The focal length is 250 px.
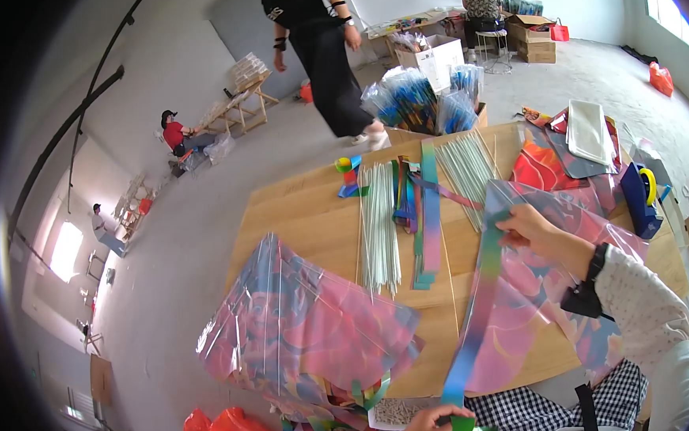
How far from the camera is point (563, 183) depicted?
480 mm

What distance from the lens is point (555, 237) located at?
0.252m

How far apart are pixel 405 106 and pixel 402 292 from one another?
2.656ft

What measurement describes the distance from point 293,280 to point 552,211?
0.709 m

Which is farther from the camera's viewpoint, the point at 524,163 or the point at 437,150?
the point at 437,150

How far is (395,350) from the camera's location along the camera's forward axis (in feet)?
1.478

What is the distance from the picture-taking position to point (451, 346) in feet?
1.342

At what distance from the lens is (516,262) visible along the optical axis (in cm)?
44.4

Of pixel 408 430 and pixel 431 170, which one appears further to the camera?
pixel 431 170

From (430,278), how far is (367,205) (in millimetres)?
295

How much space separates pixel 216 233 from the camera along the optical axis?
6.377 feet

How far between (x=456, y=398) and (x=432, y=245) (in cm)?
36.4

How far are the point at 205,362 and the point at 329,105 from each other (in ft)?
4.541

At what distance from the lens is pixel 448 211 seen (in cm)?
60.0

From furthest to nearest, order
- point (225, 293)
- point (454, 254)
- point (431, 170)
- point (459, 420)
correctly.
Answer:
point (225, 293) → point (431, 170) → point (454, 254) → point (459, 420)

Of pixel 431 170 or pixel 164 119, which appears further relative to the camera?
pixel 164 119

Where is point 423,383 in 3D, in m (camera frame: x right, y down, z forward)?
(0.149, 0.338, 0.383)

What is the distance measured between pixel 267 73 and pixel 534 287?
3312mm

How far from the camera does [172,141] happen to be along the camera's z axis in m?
2.217

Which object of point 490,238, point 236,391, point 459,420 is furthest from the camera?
point 236,391

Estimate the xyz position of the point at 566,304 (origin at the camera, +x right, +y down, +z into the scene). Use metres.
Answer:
(0.308, 0.125, 0.218)

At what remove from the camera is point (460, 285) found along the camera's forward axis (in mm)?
479

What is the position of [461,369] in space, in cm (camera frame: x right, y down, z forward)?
(20.9, 28.7, 34.8)
